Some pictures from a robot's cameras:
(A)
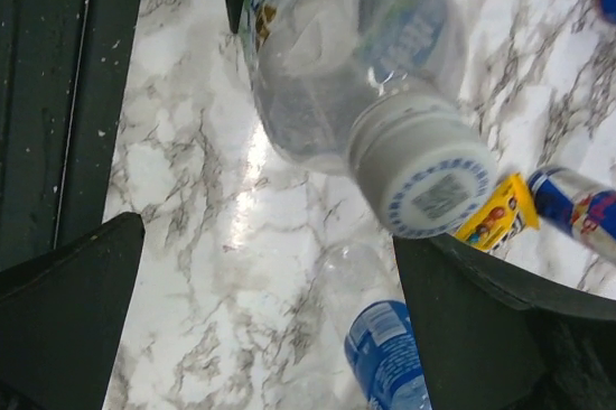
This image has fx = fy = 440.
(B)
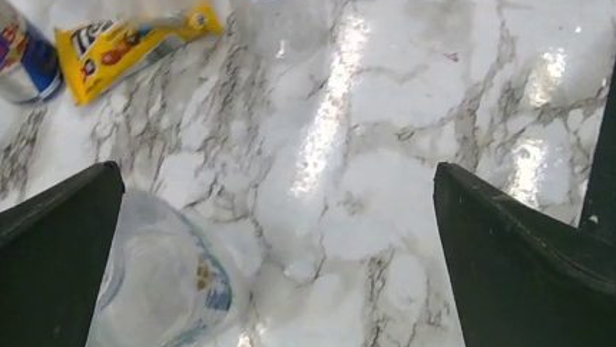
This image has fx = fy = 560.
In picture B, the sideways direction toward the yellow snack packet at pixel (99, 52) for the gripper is left.
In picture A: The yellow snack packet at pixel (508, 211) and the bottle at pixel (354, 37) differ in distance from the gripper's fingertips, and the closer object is the bottle.
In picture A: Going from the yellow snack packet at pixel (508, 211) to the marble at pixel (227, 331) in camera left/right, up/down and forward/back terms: 25.7 centimeters left, 11.8 centimeters down and 2.8 centimeters forward.
